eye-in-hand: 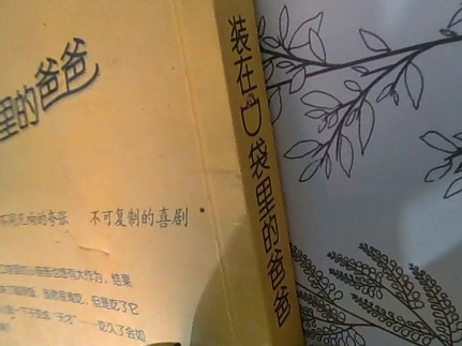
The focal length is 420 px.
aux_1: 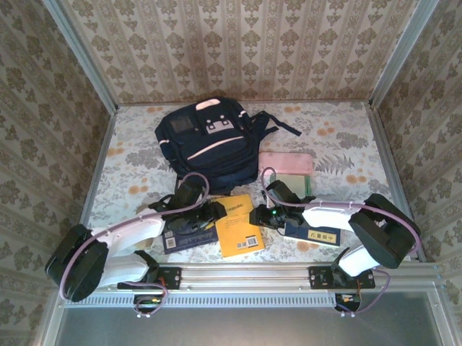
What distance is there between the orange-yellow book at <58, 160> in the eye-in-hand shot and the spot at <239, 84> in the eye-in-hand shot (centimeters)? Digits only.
5.2
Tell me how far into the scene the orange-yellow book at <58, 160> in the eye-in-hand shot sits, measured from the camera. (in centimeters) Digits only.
10.3
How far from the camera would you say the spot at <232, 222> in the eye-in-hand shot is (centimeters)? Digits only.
7.8
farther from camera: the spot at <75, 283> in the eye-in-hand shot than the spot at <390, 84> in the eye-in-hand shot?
yes
